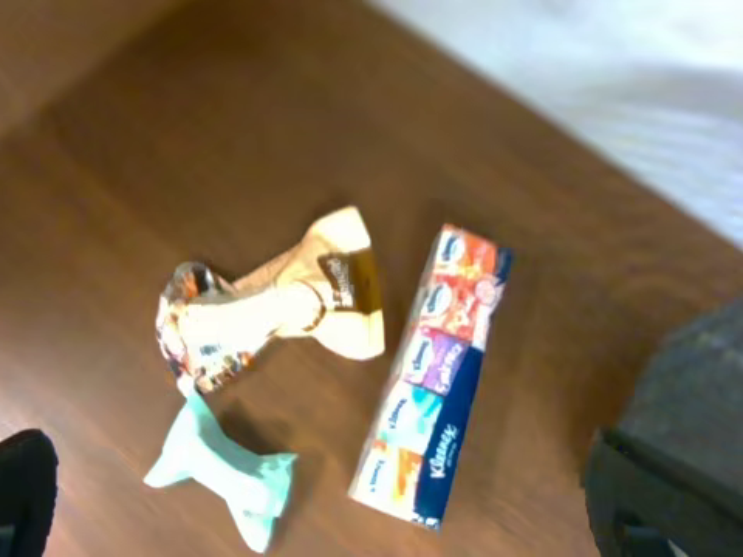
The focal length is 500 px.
- Determine how far the end effector tips are from the colourful tissue pack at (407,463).
- approximately 34.4cm
- Determine how far the end effector tips are from the beige snack pouch.
- approximately 38.3cm
